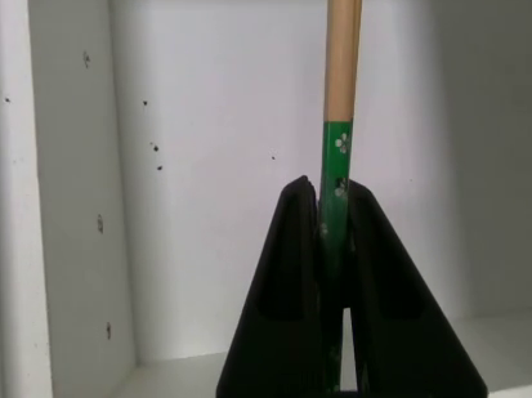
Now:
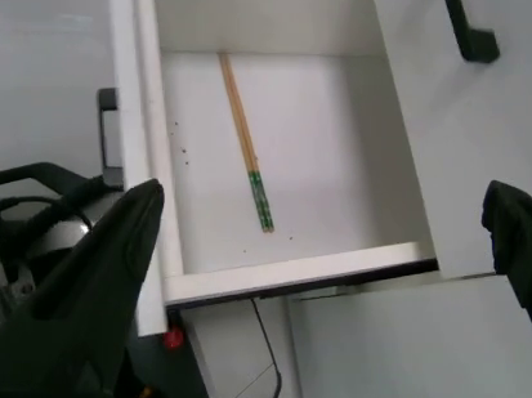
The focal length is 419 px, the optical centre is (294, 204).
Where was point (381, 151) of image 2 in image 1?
[486, 141]
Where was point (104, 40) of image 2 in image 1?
out of view
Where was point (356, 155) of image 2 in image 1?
[440, 149]
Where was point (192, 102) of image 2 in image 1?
[169, 64]
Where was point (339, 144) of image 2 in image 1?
[412, 131]
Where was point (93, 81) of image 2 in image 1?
hidden
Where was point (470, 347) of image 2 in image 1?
out of view
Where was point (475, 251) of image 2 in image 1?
out of view
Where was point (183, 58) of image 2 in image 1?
out of view
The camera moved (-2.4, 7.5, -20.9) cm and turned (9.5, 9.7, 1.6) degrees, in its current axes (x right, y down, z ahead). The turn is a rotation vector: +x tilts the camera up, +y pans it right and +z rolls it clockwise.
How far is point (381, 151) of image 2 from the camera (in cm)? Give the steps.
Match in image 1: (486, 141)
Lens distortion: small
Corrected for the turn = (486, 141) rotated by (-9.5, -9.7, -1.6) degrees = (403, 209)
Shift in y = 209 − 151 = 58 px
Pixels from centre = 209 − 204 = 5 px
Depth = (focal length × move down − pixels from centre × move ahead) ÷ shift = (419 × 7.5 − 5 × (-20.9)) ÷ 58 = (3142.5 − (-104.5)) ÷ 58 = 3247 ÷ 58 = 56.0 cm
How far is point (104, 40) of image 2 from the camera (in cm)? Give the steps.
Match in image 1: out of view, so can't triangulate
Depth by eye ≈ 90.1 cm
